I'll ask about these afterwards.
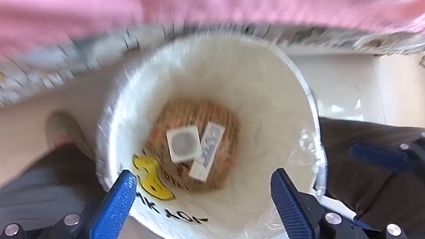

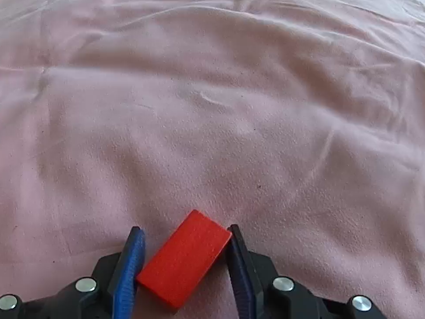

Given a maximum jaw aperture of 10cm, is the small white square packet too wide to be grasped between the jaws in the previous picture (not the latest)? No
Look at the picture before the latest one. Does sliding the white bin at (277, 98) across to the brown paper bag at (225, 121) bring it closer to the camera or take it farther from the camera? farther
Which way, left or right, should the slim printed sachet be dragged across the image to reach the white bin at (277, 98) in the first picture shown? right
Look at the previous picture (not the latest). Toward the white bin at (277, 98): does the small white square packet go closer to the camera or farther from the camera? closer
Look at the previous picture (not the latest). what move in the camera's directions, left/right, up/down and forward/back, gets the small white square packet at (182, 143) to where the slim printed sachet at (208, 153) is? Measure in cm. right by 5.1, down by 2.0 and forward by 1.3
